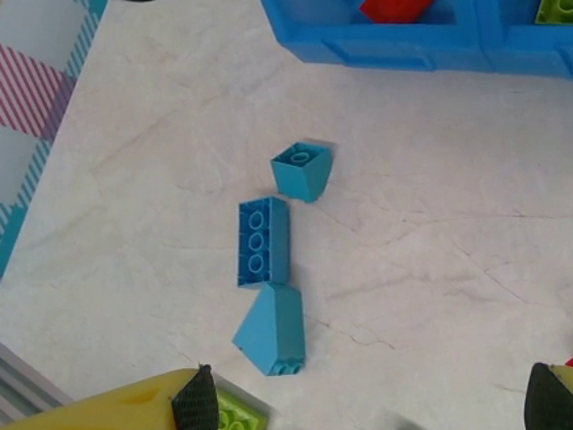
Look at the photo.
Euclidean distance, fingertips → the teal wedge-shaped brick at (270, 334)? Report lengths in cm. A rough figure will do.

Roughly 26 centimeters

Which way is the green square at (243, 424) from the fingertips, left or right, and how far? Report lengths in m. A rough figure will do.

Left 0.08 meters

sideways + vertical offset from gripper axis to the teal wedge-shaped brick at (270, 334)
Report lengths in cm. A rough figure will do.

Left 6 centimeters / down 15 centimeters

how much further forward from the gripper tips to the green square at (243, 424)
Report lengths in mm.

Roughly 180 millimeters

